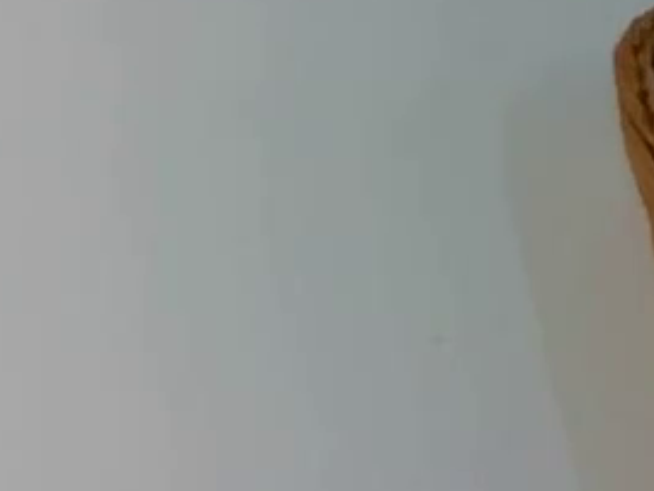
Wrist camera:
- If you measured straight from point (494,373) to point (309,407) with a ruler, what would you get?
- ~0.065 meters
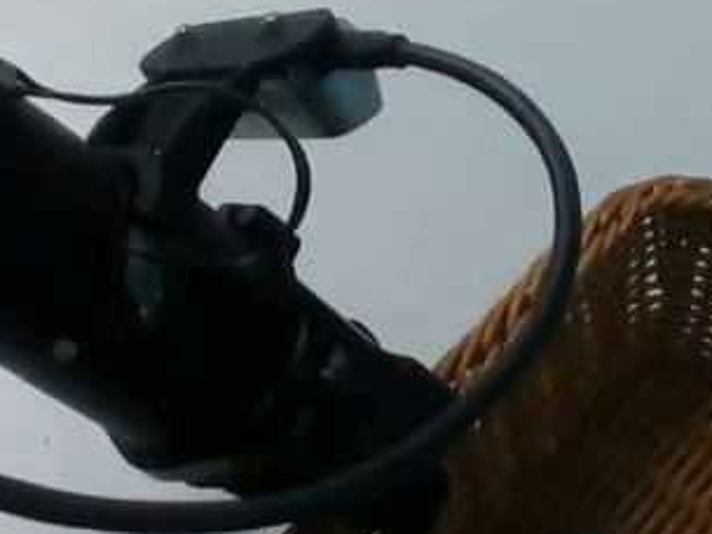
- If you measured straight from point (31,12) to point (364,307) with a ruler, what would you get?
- ~0.195 meters
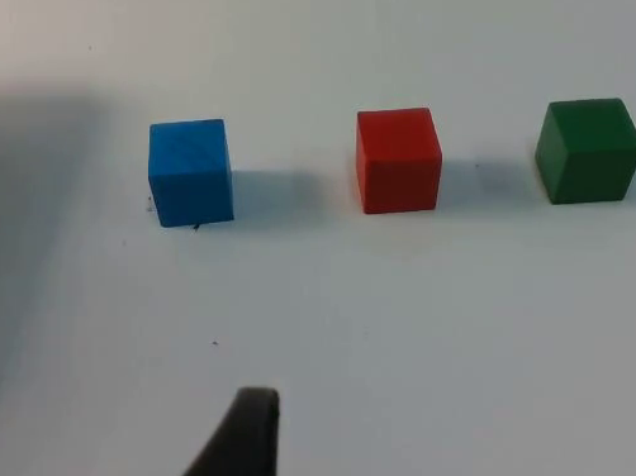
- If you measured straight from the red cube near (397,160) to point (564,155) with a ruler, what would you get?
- ~0.104 meters
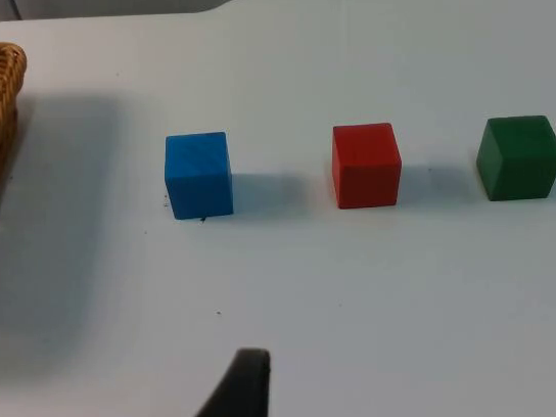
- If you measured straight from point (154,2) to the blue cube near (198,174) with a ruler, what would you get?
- ~0.396 meters
